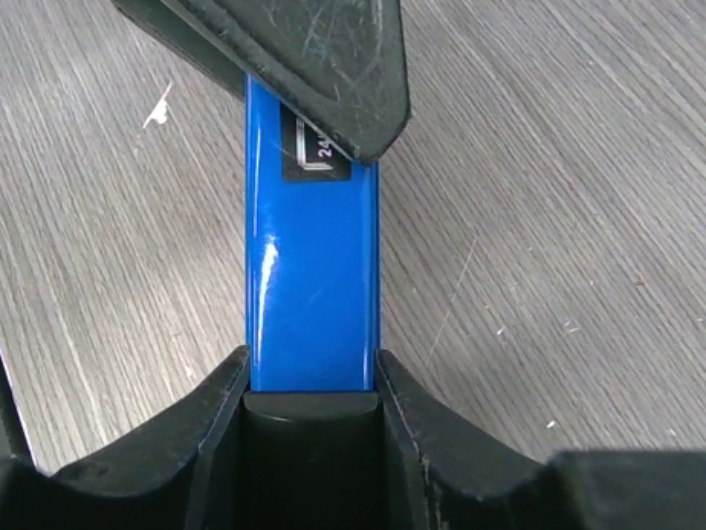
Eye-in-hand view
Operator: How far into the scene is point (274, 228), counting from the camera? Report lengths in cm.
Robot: 11.0
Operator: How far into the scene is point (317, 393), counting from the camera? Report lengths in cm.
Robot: 10.8
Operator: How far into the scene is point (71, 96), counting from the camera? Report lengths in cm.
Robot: 26.4
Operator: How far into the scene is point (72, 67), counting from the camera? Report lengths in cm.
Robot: 26.9
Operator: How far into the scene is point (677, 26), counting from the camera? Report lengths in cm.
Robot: 23.7
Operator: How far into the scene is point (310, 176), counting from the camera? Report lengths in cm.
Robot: 11.2
